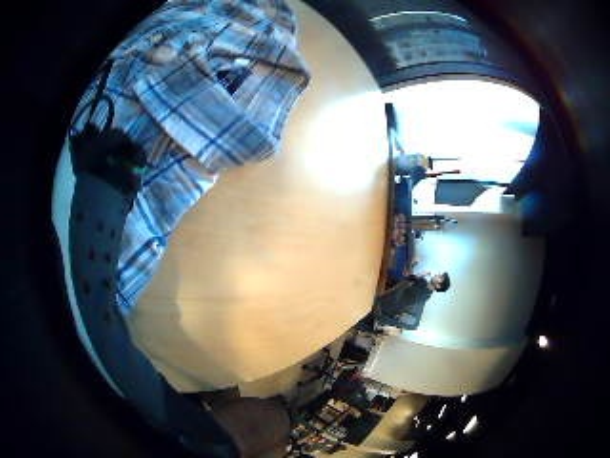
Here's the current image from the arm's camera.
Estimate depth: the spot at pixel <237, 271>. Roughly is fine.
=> 3 inches
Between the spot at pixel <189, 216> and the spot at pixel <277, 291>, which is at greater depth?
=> The spot at pixel <277, 291>
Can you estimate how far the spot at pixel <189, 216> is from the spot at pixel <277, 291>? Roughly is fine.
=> 3 inches
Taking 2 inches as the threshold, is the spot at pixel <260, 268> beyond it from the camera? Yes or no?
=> Yes
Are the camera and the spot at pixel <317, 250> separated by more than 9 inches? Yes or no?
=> No
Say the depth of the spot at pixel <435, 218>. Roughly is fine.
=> 22 inches
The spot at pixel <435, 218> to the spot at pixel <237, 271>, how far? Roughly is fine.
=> 32 inches
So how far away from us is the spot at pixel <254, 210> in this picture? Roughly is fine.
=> 4 inches
